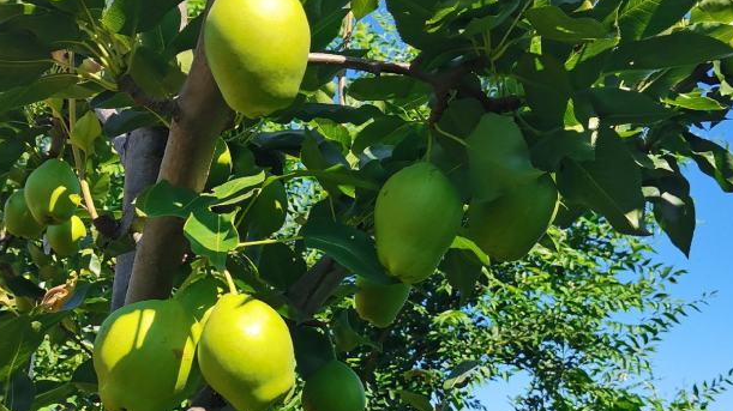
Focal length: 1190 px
End to end, the cluster of pear @ column 442, row 210 spans about thirteen centimetres.
